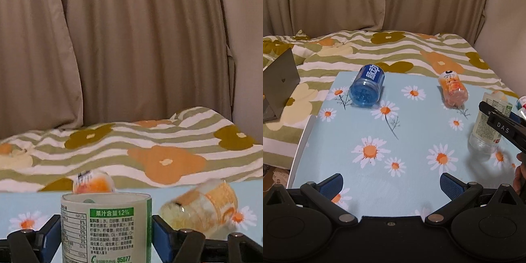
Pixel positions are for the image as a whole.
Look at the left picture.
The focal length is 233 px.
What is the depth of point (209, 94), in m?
1.342
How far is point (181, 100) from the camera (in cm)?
143.3
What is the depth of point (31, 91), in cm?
135.8
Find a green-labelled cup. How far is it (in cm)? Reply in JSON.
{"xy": [106, 238], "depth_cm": 11.1}
